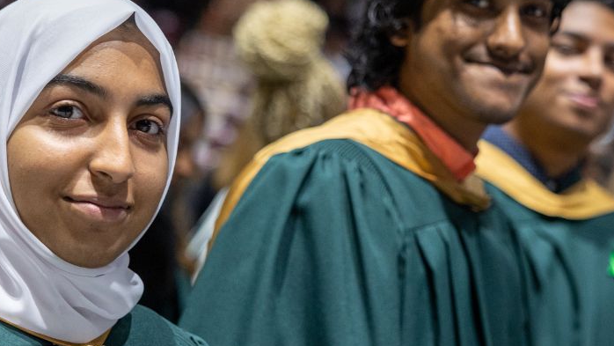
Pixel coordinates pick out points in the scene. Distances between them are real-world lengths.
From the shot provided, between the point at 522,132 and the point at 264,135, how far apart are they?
1.00 m

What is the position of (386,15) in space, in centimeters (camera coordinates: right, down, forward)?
(17, -33, 252)

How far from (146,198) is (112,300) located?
0.47 ft

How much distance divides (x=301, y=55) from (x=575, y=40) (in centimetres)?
99

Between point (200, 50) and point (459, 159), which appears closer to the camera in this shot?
point (459, 159)

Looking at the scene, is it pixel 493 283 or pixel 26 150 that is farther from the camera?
pixel 493 283

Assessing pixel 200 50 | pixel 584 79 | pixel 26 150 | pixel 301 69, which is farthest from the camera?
pixel 200 50

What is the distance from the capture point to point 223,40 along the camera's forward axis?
12928 mm

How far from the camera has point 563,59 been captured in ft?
10.3

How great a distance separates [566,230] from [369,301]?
97 cm

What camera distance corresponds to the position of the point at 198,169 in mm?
4311

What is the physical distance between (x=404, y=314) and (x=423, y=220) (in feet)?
0.65

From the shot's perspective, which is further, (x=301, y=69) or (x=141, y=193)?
(x=301, y=69)

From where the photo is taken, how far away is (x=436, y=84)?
2446mm

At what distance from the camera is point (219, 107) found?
11.2 m

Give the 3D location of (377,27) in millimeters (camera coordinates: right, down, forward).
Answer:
(150, -307, 2538)

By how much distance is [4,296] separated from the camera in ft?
4.93

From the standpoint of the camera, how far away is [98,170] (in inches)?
61.1

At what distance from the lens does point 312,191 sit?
7.47 ft

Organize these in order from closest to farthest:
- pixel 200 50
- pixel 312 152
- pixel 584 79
pixel 312 152 < pixel 584 79 < pixel 200 50

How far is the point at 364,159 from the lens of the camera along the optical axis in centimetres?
234

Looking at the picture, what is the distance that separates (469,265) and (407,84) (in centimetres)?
41

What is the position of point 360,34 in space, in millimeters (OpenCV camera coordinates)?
(117, -302, 2626)
